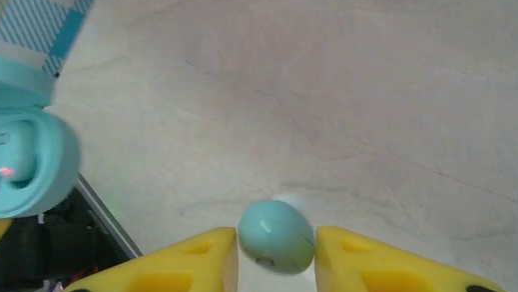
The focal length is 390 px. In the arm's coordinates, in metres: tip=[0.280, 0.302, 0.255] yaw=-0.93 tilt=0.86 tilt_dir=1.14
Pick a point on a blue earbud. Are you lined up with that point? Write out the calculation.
Blue earbud: at (276, 238)
Going straight down, the gripper lands at: (275, 247)
Offset right in the image: about 0.004 m
Offset up in the image: about 0.002 m
Image right, in the arm's axes = (cos(yaw), sin(yaw)) = (cos(-0.93), sin(-0.93)) = (0.598, -0.802)
Image up, in the arm's axes = (-sin(yaw), cos(yaw)) = (0.802, 0.598)
Move = offset right * image right + offset up * image up = 0.004 * (0.598, -0.802) + 0.002 * (0.802, 0.598) = (0.004, -0.002) m
New position = tip + move = (0.280, 0.302) + (0.004, -0.002) = (0.284, 0.300) m
Length of the move = sqrt(0.004^2 + (-0.002)^2) = 0.004 m
Lined up (within 0.02 m)? 0.004 < 0.02, so yes
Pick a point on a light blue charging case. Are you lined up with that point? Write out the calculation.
Light blue charging case: at (10, 90)
Going straight down, the gripper lands at: (275, 247)
Offset right in the image: about -0.088 m
Offset up in the image: about 0.047 m
Image right, in the arm's axes = (cos(yaw), sin(yaw)) = (cos(-0.93), sin(-0.93)) = (0.598, -0.802)
Image up, in the arm's axes = (-sin(yaw), cos(yaw)) = (0.802, 0.598)
Move = offset right * image right + offset up * image up = -0.088 * (0.598, -0.802) + 0.047 * (0.802, 0.598) = (-0.015, 0.099) m
New position = tip + move = (0.280, 0.302) + (-0.015, 0.099) = (0.265, 0.401) m
Length of the move = sqrt((-0.015)^2 + 0.099^2) = 0.100 m
Lined up (within 0.02 m)? 0.100 >= 0.02, so no
